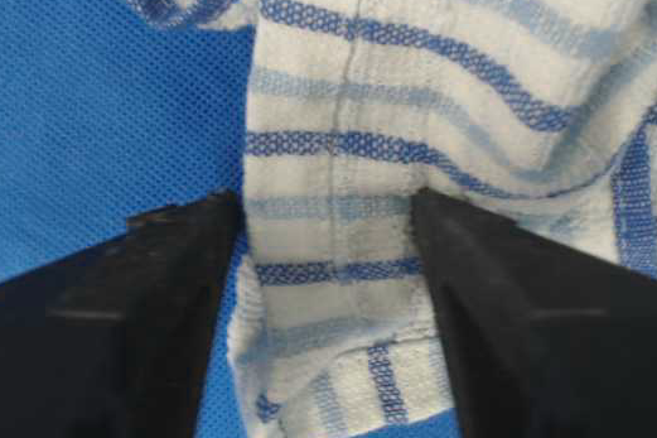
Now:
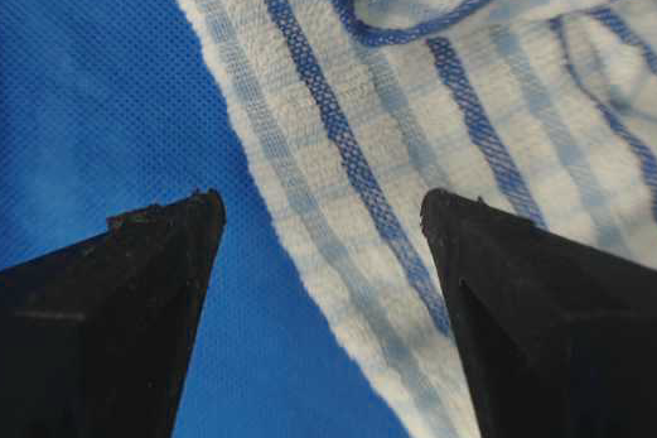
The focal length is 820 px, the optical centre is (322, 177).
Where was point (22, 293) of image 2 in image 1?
on the gripper
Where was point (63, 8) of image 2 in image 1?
out of view
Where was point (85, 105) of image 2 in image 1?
out of view
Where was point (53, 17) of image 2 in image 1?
out of view
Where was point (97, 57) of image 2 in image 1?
out of view
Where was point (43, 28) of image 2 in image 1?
out of view
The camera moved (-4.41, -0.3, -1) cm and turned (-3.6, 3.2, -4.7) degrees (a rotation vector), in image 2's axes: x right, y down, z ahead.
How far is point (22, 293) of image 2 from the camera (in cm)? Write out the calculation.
Same point in image 1: it moves with the camera, so can't triangulate
Depth by eye ≈ 8.9 cm
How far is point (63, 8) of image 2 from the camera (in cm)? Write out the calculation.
Same point in image 1: out of view, so can't triangulate
Depth by eye ≈ 17.4 cm
